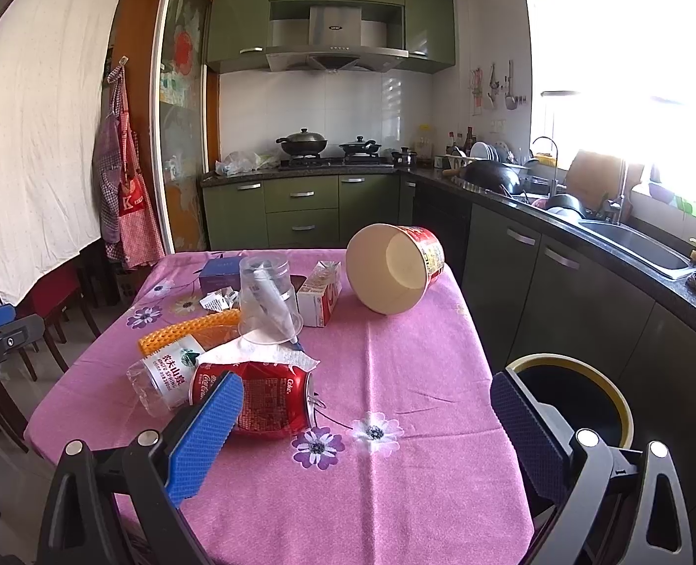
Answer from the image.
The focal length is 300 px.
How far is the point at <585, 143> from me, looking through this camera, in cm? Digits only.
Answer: 100.4
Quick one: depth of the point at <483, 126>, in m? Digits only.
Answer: 1.666
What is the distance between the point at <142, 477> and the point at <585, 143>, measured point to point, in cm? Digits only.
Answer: 167.3
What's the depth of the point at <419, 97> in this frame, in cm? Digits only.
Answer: 211.8
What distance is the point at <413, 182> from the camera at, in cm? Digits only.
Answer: 165.8
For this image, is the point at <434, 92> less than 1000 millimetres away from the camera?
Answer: nope
